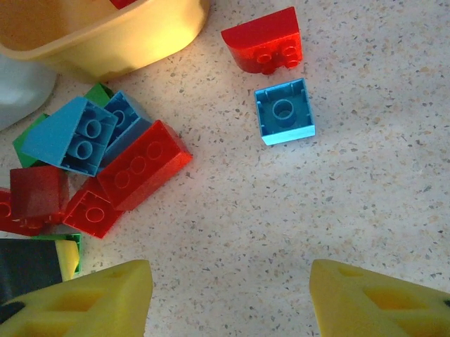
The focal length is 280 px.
Suppose the robot wants the white container at (x=27, y=82) dead centre in its view. Should it rotate the camera right or left?
=> left
The white container at (x=27, y=82) lands on which side, left or right, if the image is flipped side-to-side?
=> right
